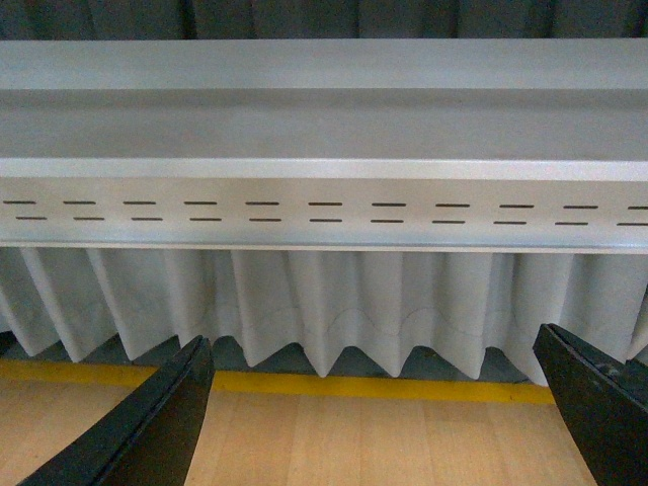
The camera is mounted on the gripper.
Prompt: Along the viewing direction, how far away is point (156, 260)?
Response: 77 cm.

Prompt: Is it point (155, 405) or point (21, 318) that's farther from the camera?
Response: Point (21, 318).

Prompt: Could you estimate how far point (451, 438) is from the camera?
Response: 71 cm.

